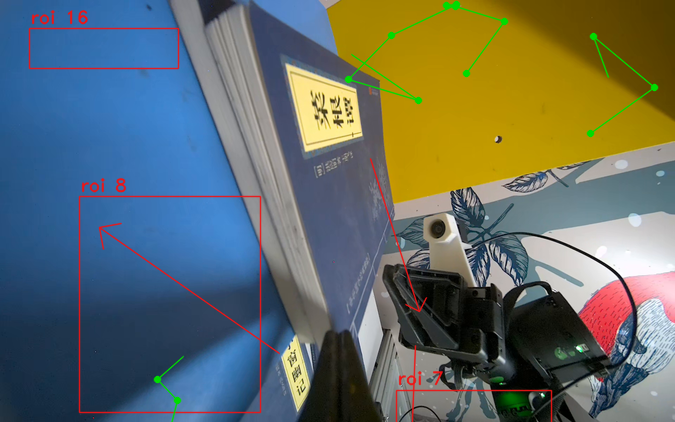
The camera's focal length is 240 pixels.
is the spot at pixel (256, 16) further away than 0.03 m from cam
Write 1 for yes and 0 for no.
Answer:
1
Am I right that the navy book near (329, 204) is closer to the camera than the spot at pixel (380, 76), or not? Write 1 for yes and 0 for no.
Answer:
1
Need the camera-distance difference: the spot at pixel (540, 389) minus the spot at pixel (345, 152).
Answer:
0.117 m
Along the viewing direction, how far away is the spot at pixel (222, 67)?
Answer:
0.075 m
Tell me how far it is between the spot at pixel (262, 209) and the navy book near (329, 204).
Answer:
0.030 m
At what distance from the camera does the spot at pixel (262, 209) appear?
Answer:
0.089 m
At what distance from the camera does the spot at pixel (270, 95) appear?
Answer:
0.075 m
